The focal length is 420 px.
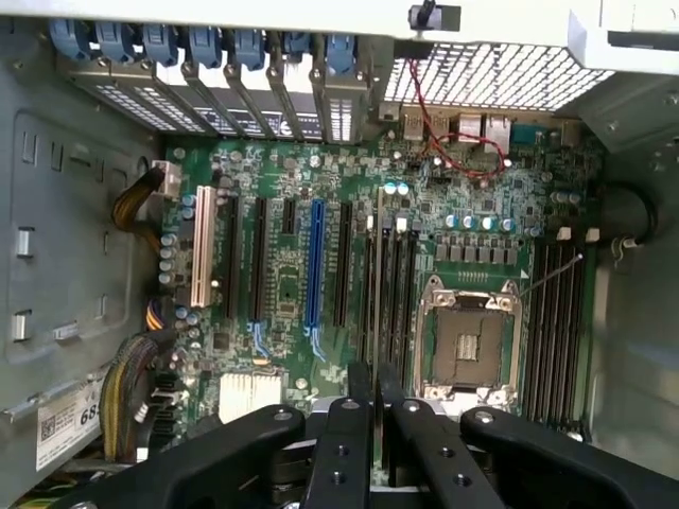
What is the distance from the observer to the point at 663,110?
0.657ft

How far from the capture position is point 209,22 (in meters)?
0.156

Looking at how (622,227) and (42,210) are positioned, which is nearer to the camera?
(42,210)

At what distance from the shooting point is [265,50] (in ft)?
0.635

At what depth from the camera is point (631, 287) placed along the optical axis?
276 mm

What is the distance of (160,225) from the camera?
1.016ft

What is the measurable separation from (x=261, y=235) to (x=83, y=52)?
150mm

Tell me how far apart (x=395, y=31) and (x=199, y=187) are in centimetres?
18.7

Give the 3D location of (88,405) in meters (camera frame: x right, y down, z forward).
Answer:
(-0.150, 0.088, 0.249)

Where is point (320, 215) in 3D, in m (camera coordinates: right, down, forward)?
(-0.013, -0.031, 0.299)

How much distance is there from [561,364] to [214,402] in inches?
10.31

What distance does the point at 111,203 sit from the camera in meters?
0.259

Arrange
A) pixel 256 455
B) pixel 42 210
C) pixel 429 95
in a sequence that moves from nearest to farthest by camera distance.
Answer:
pixel 256 455
pixel 42 210
pixel 429 95

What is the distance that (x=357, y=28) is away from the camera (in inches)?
6.13

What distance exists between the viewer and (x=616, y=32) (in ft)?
0.563

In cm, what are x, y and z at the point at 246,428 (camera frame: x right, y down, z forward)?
(-2.1, 4.0, 9.7)

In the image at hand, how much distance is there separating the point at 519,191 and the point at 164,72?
0.247 meters

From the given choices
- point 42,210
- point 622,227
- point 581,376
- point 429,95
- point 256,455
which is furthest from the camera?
point 581,376

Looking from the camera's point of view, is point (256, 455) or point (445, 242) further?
point (445, 242)

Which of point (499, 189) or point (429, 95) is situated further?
point (499, 189)

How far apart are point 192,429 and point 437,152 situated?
27.6 centimetres

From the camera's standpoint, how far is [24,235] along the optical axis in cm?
18.9

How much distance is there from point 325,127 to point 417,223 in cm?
8.9
